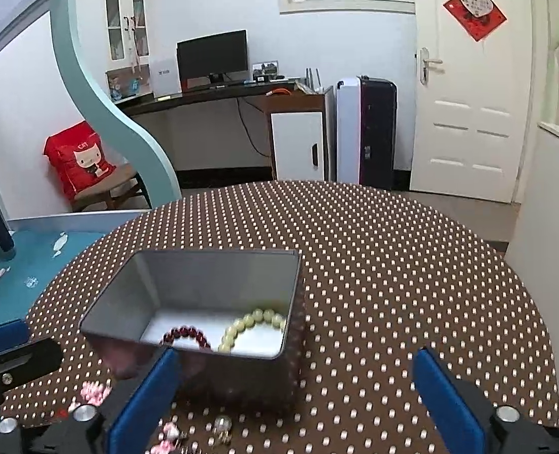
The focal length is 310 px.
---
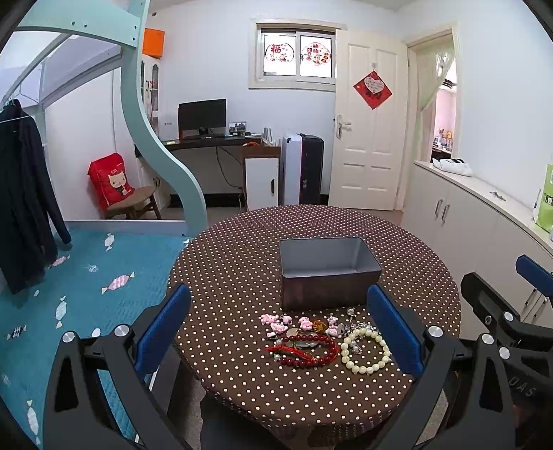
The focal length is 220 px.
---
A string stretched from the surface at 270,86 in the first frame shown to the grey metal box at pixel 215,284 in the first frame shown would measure 1569 millimetres.
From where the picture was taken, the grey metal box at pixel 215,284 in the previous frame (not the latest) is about 252 millimetres away.
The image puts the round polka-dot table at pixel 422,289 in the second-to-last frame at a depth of 269 millimetres.
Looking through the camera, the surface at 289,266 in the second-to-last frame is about 230 millimetres away.
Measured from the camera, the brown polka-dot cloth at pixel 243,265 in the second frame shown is 403 millimetres away.
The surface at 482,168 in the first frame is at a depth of 1846 millimetres.
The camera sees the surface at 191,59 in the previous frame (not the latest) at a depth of 1948 millimetres.
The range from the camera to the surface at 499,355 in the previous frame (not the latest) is 190 millimetres.
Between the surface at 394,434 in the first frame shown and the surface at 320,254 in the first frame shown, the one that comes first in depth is the surface at 394,434 in the first frame shown.
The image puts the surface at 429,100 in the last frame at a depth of 1606 millimetres.
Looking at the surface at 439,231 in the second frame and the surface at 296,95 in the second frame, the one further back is the surface at 296,95 in the second frame.
